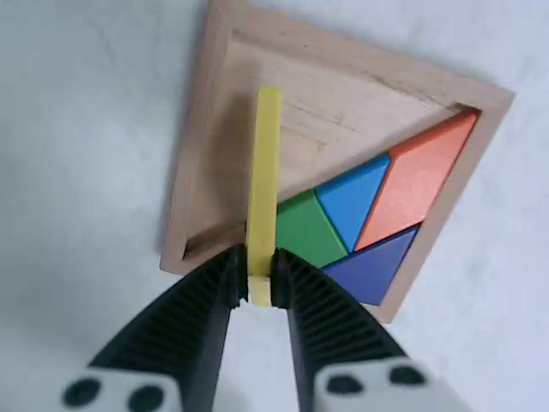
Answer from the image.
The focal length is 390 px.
* **depth offset point (340, 273) relative to the wooden tray seen at (360, 58):** 1.5 in
* **distance camera to point (392, 369):** 3.0 in
* **depth of point (4, 205):** 7.1 in
* **distance between point (413, 139) and point (425, 192):** 0.9 in
* **point (341, 23) depth value:** 5.7 in
* **camera-to-point (425, 192) distance:** 6.5 in
* **est. distance point (340, 273) to the wooden tray seen at (360, 58):** 3.7 in
* **point (413, 139) depth:** 6.3 in
